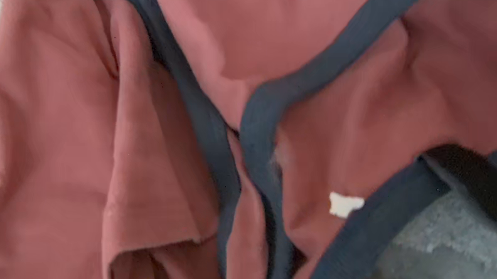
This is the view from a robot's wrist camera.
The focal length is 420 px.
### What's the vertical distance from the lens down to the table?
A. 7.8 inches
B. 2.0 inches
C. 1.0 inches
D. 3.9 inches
A

